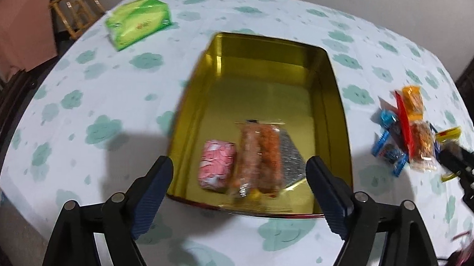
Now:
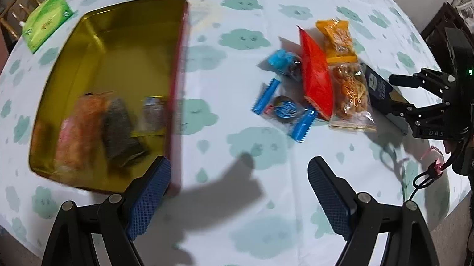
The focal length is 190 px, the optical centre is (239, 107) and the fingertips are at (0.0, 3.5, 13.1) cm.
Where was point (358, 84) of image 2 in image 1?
[428, 137]
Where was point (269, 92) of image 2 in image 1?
[382, 140]
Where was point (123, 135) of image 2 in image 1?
[298, 167]
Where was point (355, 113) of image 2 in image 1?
[424, 158]
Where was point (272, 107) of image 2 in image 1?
[385, 151]
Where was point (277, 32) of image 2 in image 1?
[376, 92]
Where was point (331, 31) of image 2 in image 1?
[411, 95]
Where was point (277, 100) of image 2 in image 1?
[387, 147]
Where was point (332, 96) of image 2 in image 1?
[414, 145]
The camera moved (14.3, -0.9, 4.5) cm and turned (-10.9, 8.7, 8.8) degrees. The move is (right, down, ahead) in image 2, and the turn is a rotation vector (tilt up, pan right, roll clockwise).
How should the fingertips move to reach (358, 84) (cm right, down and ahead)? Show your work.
In image 1: (428, 137)
Lens distortion: too large to triangulate
Depth by eye: about 19.9 cm
Right of the camera: about 14.5 cm
Down from the camera: about -2.8 cm
Offset = (right, down, depth) - fingertips = (14.5, -2.8, 19.9) - (0.0, 3.5, 13.1) = (14.5, -6.3, 6.8) cm
Is that point where the fingertips would close? no
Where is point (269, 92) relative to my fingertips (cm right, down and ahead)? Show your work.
In image 1: (382, 140)
Lens distortion: too large to triangulate
Depth by eye: about 20.1 cm
Right of the camera = (x - centre x) * depth / focal length = (269 - 239) * 20.1 / 190 = 3.2 cm
Down from the camera = (y - centre y) * depth / focal length = (92 - 107) * 20.1 / 190 = -1.6 cm
Offset = (right, down, depth) - fingertips = (3.2, -1.6, 20.1) - (0.0, 3.5, 13.1) = (3.2, -5.1, 7.0) cm
Is that point where the fingertips would close? no
